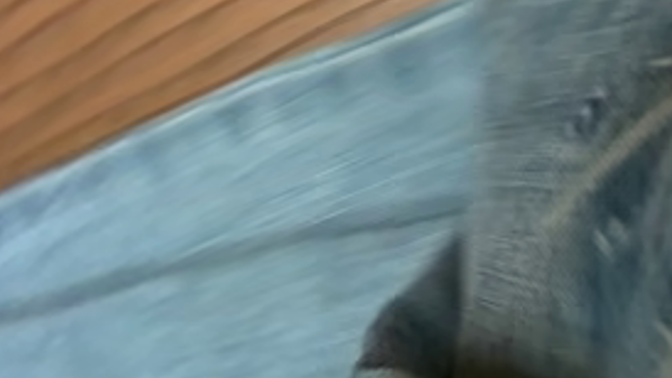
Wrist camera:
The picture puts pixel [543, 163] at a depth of 16.0 cm.
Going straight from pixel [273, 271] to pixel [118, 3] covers 7.6 cm.
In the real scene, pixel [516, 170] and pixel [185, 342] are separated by 10.5 cm, point to point.
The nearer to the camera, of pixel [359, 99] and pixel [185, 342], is pixel [359, 99].
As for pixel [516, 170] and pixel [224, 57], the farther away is pixel [224, 57].
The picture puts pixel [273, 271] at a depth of 20.3 cm.
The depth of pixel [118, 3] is 21.2 cm.
